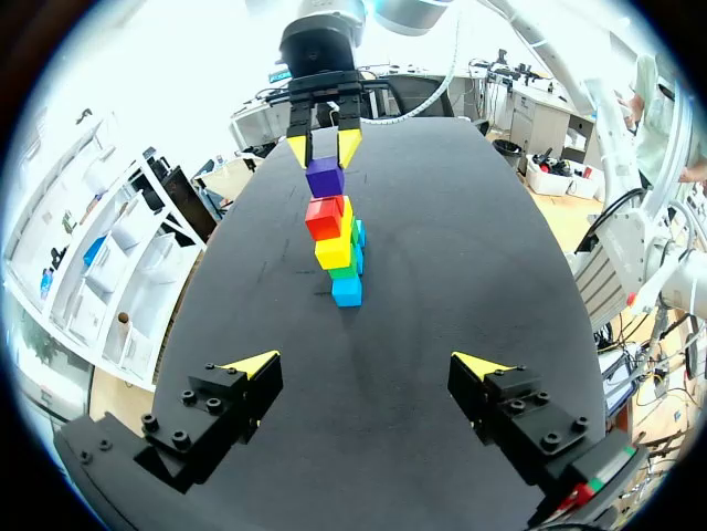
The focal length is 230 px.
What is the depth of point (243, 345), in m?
0.277
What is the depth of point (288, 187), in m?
0.497
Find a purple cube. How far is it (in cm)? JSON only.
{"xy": [325, 176], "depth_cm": 20.0}
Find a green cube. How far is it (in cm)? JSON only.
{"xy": [349, 271], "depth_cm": 26.4}
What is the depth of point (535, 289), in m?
0.256
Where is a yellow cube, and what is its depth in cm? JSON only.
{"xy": [333, 251], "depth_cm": 23.2}
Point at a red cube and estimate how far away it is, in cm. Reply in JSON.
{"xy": [325, 210], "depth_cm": 22.3}
